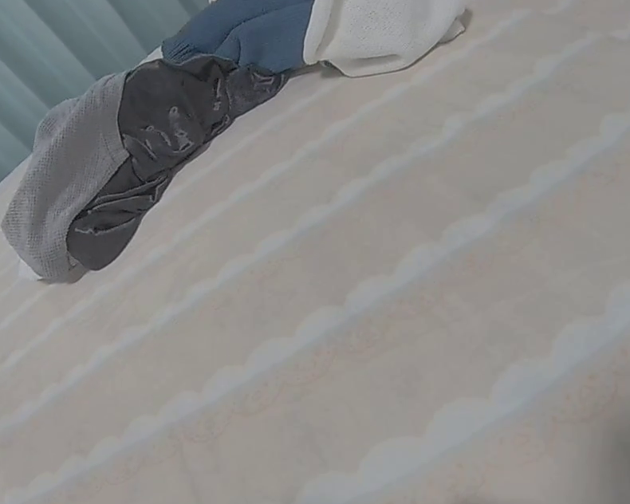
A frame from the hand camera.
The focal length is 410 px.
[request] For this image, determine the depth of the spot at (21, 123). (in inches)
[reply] Roughly 48.9 in.
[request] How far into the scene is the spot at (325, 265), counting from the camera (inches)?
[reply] About 9.0 in.
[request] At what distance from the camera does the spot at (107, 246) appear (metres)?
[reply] Roughly 0.333 m from the viewpoint.
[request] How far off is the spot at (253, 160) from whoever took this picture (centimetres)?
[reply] The depth is 34.4 cm.
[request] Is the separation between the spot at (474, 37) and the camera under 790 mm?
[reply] yes
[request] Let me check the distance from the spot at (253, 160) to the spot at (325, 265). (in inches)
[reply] About 6.0 in.
